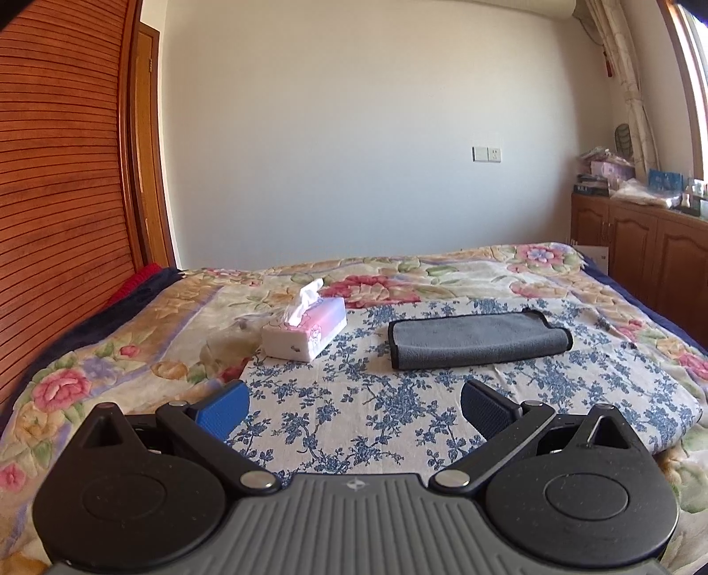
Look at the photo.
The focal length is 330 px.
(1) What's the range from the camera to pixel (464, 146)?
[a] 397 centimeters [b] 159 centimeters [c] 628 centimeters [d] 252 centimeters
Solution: [b]
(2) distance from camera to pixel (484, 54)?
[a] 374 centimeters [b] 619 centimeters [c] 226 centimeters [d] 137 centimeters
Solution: [d]
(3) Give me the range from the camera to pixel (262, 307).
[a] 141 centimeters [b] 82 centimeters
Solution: [b]
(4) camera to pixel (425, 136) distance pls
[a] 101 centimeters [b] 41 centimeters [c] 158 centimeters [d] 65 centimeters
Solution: [c]
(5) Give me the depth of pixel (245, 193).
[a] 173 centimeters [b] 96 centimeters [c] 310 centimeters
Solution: [a]
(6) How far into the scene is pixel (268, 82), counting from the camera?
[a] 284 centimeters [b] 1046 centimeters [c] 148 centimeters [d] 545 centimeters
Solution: [c]
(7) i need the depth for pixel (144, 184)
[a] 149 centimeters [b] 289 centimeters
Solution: [a]
